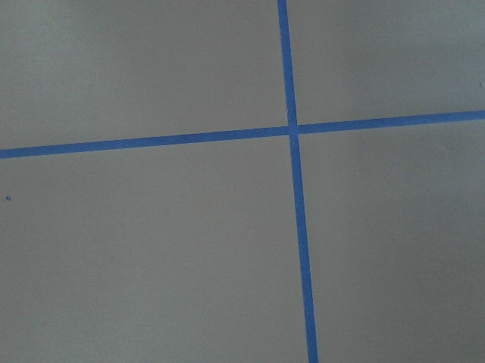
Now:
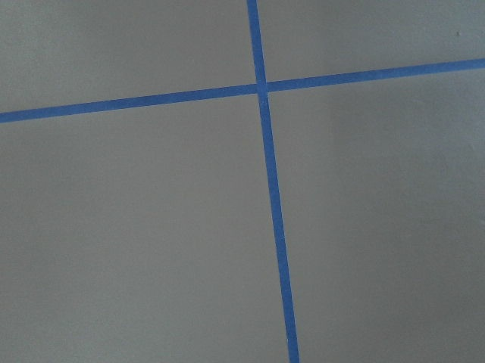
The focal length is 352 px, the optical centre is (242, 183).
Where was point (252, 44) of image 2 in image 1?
[285, 90]
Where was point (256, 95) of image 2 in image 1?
[288, 137]
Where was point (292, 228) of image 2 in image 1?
[318, 263]
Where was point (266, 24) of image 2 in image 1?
[299, 71]
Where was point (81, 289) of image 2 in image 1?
[117, 311]
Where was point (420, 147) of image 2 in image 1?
[442, 191]
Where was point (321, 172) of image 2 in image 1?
[347, 211]
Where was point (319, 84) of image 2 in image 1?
[347, 128]
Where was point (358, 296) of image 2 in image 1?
[379, 331]
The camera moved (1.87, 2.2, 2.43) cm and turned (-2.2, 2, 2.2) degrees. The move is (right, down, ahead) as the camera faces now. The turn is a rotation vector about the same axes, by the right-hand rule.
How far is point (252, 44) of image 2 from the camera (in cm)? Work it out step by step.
Same point in image 1: (285, 90)
Lens distortion: small
Corrected for the turn = (285, 90) rotated by (2.2, -2, -2.2) degrees = (269, 74)
Parallax in y = 74 - 44 = 30 px
Pixels from centre = 74 - 183 = -109 px
Depth = (focal length × move down - pixels from centre × move ahead) / parallax = (352 × 2.2 - (-109) × 2.43) / 30 = (774.4 - (-264.87)) / 30 = 1039.27 / 30 = 34.6 cm
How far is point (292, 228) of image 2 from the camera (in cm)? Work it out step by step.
Same point in image 1: (318, 263)
Lens distortion: small
Corrected for the turn = (318, 263) rotated by (2.2, -2, -2.2) degrees = (307, 246)
Parallax in y = 246 - 228 = 18 px
Pixels from centre = 246 - 183 = 63 px
Depth = (focal length × move down - pixels from centre × move ahead) / parallax = (352 × 2.2 - 63 × 2.43) / 18 = (774.4 - 153.09) / 18 = 621.31 / 18 = 34.5 cm
